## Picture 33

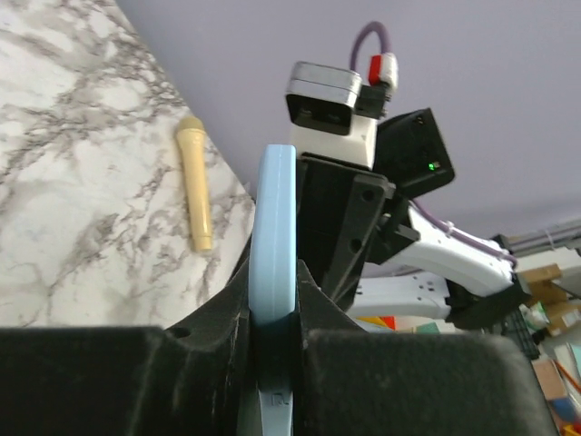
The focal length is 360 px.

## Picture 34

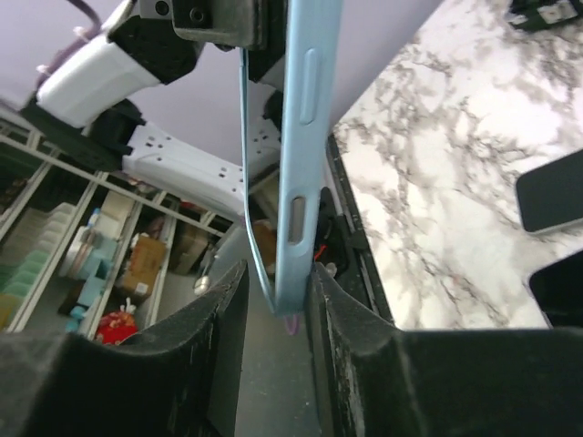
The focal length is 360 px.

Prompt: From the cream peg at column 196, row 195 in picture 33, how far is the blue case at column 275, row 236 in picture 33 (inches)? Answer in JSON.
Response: {"value_in": 19.8}

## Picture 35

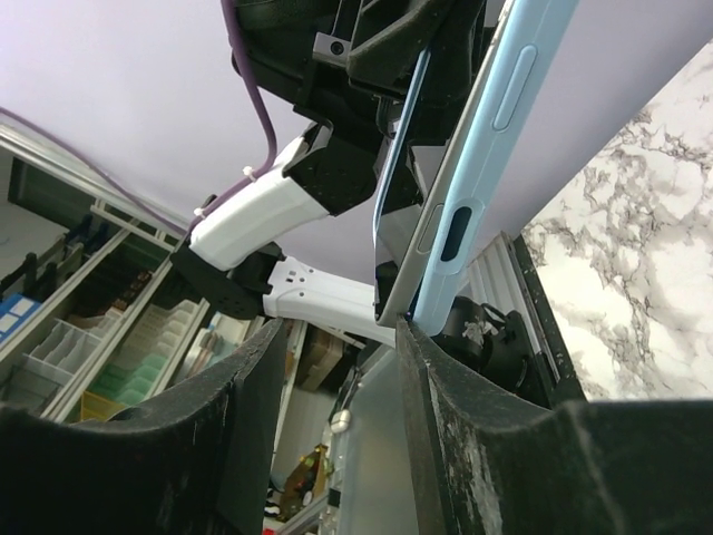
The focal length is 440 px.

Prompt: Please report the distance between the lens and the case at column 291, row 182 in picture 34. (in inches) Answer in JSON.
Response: {"value_in": 4.1}

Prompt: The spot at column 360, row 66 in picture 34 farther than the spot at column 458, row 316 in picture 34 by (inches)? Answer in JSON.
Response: {"value_in": 13.7}

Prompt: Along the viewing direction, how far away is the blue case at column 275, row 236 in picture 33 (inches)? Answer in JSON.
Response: {"value_in": 4.0}

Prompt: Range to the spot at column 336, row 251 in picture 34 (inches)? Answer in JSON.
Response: {"value_in": 22.5}

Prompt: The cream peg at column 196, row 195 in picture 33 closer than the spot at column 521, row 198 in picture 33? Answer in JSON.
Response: {"value": true}

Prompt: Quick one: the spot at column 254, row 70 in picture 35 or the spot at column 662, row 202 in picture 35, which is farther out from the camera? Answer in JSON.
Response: {"value": "spot at column 662, row 202 in picture 35"}

